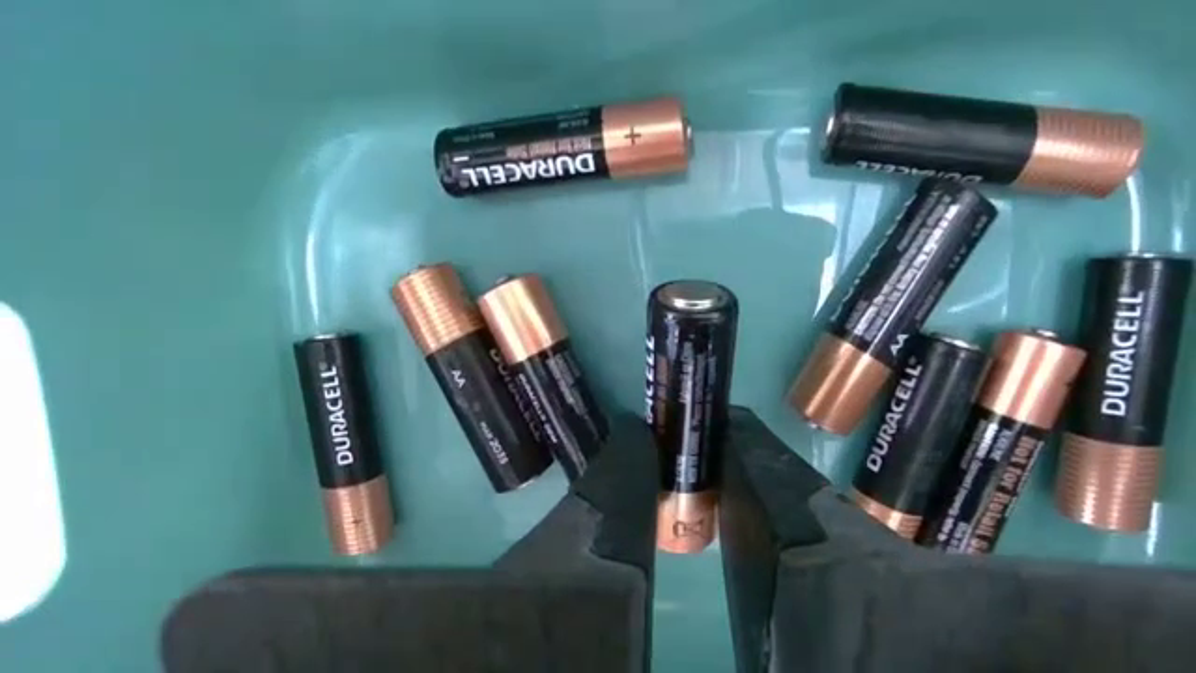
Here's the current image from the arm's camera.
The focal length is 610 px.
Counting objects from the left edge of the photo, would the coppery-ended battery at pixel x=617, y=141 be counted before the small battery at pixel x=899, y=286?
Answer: Yes
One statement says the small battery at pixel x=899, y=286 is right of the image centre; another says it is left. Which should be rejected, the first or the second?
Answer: The second
